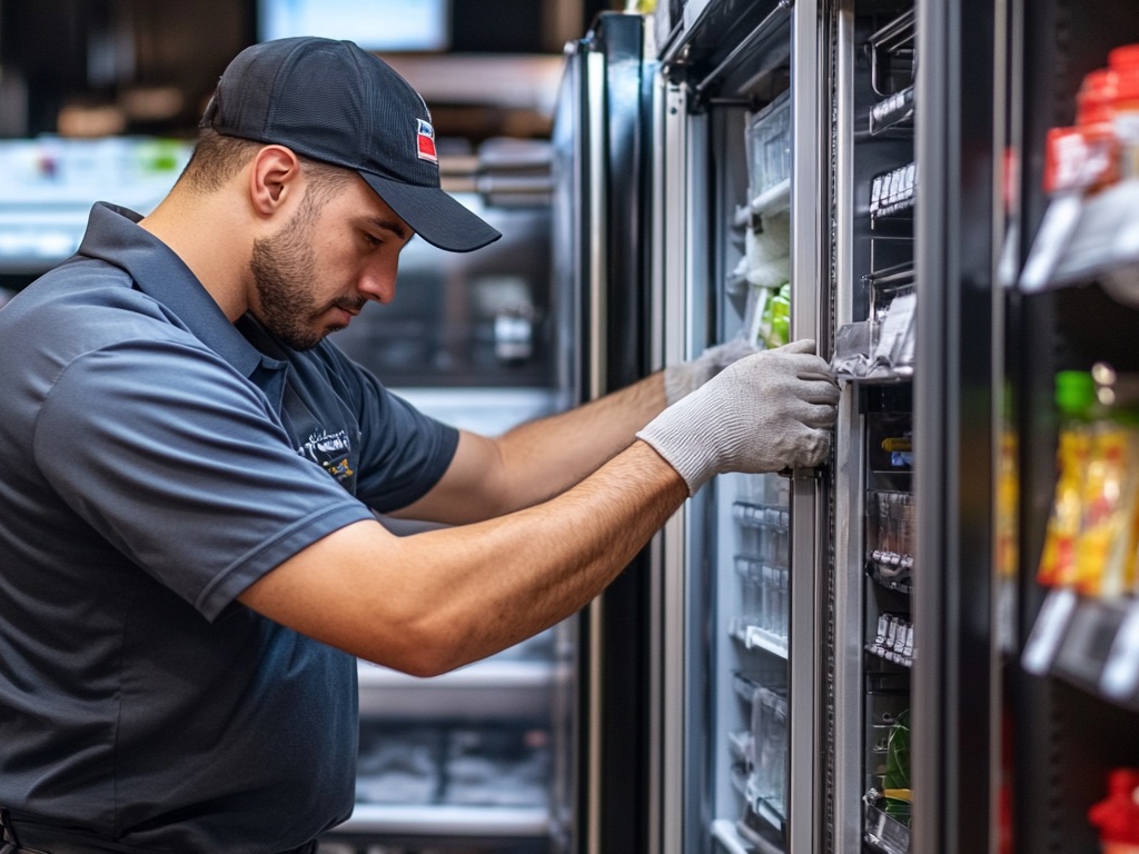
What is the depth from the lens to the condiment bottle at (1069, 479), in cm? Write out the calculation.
Edge pixels: (1077, 370), (1057, 588)
True span parallel to the image plane ≈ 18.2 cm
Span in pixels = √((1077 − 1057)² + (588 − 370)²) = 219 px
Focal length ≈ 1380 px
Distance from the camera = focal length × true span ÷ span in pixels = 1380 × 18.2 ÷ 219 = 114.7 cm
